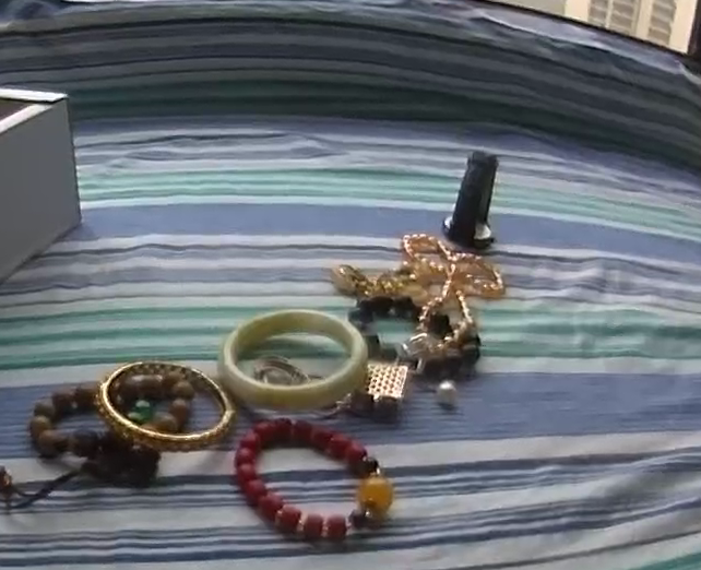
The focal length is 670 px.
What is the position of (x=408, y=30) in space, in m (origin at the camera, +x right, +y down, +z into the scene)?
(0.079, -0.282, 0.713)

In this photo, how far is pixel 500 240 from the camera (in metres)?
0.53

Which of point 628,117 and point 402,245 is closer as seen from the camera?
point 402,245

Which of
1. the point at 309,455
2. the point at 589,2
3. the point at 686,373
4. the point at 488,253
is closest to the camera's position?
the point at 309,455

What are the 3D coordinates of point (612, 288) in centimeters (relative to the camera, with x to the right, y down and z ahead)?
(20.7, -0.7, 50.4)

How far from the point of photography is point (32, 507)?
25.2 cm

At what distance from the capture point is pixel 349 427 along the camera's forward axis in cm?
32.9

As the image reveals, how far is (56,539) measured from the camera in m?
0.24

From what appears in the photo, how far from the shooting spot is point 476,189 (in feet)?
1.62

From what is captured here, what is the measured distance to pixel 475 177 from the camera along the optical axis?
493 millimetres

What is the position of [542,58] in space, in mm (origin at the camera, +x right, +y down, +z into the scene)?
(242, -276, 761)

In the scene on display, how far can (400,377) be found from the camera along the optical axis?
345mm

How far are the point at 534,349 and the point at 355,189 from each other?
21.8 cm

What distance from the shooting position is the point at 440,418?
34.7 centimetres

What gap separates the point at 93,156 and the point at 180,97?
0.476 feet

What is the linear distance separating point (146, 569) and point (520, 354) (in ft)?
0.86

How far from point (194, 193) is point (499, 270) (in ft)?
0.78

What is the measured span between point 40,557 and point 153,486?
2.39 inches

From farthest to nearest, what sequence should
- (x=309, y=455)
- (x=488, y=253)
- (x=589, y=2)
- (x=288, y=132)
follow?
(x=589, y=2) > (x=288, y=132) > (x=488, y=253) > (x=309, y=455)

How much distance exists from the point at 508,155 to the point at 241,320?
439mm

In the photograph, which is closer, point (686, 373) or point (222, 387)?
point (222, 387)

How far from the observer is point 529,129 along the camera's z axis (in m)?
0.79

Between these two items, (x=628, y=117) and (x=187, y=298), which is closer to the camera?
(x=187, y=298)
